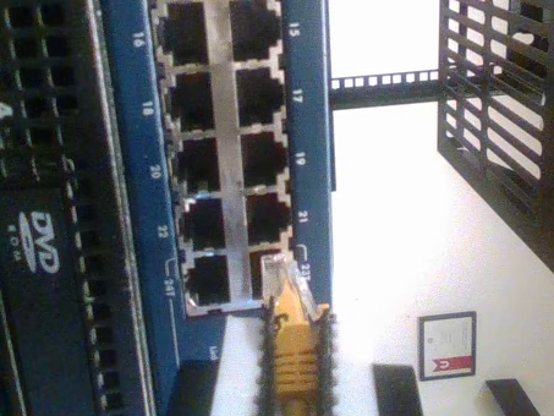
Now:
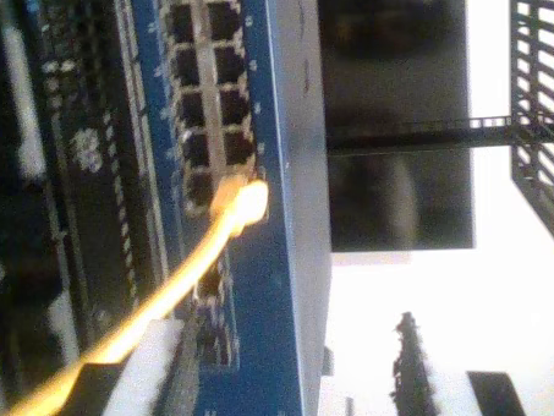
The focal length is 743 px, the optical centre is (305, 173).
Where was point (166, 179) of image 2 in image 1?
[157, 265]
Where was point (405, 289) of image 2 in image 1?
hidden
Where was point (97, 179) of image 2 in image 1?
[51, 283]
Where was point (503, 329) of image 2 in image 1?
[360, 265]
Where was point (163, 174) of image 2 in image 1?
[152, 258]
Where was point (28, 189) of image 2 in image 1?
out of view
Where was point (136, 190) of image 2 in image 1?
[118, 295]
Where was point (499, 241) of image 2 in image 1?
[355, 180]
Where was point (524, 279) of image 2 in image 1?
[378, 215]
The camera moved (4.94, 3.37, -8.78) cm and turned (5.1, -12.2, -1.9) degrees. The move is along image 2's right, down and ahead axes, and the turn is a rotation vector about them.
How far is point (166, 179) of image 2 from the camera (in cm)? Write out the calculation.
Same point in image 1: (157, 265)
Lens distortion: small
Corrected for the turn = (157, 265) rotated by (-5.1, 12.2, 1.9) degrees = (312, 328)
Shift in y = 328 - 179 = 149 px
Pixels from centre = 328 - 173 = 155 px
Depth = (focal length * move down - pixels from centre * move ahead) / shift = (743 * 3.37 - 155 * (-8.78)) / 149 = (2503.91 - (-1360.9)) / 149 = 3864.81 / 149 = 25.9 cm
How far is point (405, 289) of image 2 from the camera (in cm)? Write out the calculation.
Same point in image 1: hidden, so can't triangulate
Estimated depth: about 274.4 cm
